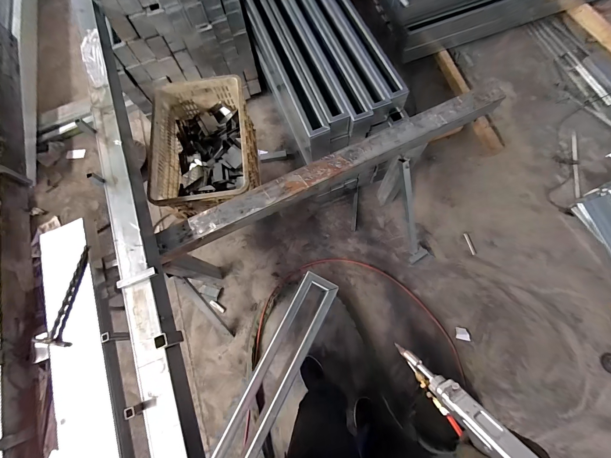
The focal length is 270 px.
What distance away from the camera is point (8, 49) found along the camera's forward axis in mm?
1097

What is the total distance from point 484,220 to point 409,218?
1.824 feet

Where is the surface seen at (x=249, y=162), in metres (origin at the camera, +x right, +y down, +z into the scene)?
(-0.225, -0.267, 1.095)

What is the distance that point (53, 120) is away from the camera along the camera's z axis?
175.5cm

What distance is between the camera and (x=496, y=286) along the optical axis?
138.6cm

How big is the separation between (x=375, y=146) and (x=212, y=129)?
69.4cm

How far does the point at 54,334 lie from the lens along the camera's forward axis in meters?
0.742

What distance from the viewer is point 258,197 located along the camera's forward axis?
905mm

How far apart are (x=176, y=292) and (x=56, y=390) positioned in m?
0.751

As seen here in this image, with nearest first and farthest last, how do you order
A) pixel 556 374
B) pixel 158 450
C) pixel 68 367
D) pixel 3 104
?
pixel 158 450, pixel 68 367, pixel 3 104, pixel 556 374

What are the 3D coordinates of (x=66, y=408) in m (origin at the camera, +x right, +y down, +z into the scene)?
(-0.617, 0.462, 0.704)

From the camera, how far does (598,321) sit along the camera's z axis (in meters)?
1.283

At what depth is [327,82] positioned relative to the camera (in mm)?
1011

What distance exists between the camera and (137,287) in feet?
2.411

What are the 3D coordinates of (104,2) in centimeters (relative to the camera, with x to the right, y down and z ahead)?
(-82.2, -92.8, 111.6)

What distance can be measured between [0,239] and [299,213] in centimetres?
110.5

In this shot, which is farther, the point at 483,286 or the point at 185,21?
the point at 483,286

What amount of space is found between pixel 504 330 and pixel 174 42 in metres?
2.107

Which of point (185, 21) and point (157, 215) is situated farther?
point (157, 215)

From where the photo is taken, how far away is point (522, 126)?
5.302ft

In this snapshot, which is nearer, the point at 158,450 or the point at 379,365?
the point at 158,450

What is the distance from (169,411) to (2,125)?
1115 millimetres

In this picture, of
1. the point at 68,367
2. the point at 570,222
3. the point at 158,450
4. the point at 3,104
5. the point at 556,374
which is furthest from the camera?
the point at 570,222
